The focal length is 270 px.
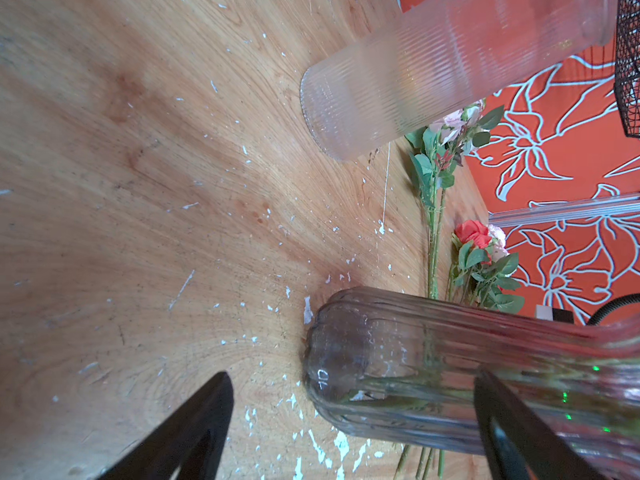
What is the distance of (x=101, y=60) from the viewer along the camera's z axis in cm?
14.0

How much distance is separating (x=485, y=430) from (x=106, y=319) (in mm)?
158

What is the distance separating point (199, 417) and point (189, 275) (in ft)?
0.302

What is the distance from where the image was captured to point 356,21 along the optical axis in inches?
12.49

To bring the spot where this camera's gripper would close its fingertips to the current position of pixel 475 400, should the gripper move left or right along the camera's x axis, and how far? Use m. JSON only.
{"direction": "right", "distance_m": 0.044}

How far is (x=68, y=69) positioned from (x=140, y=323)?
112 mm

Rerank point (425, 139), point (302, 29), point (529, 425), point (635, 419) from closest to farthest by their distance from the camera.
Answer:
point (529, 425) < point (635, 419) < point (302, 29) < point (425, 139)

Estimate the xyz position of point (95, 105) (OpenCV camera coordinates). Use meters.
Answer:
(-0.104, -0.059, 0.138)

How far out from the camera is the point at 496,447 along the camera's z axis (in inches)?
3.05

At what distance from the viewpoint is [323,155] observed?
0.820ft

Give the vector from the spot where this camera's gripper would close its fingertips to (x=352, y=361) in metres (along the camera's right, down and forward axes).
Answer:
(0.012, 0.028, 0.087)

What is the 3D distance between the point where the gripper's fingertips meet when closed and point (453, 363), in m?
0.082

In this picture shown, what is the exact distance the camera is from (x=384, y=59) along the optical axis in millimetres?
188

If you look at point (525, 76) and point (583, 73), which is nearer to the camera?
point (525, 76)

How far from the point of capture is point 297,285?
213 mm

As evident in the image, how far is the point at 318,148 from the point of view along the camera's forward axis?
0.247 m

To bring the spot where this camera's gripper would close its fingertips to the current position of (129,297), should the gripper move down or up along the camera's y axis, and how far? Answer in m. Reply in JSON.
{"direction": "up", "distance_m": 0.023}

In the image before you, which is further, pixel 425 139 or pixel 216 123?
pixel 425 139

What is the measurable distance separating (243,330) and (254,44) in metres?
0.192

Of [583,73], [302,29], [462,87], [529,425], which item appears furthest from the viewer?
[583,73]

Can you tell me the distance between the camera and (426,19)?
0.546 feet

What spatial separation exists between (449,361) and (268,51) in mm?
242

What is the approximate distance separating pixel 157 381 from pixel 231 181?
0.109m

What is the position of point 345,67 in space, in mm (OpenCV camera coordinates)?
(21, -126, 204)

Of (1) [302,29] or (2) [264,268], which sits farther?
(1) [302,29]

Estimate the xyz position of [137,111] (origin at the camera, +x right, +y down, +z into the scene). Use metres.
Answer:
(-0.093, -0.062, 0.149)

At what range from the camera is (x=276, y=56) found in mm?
220
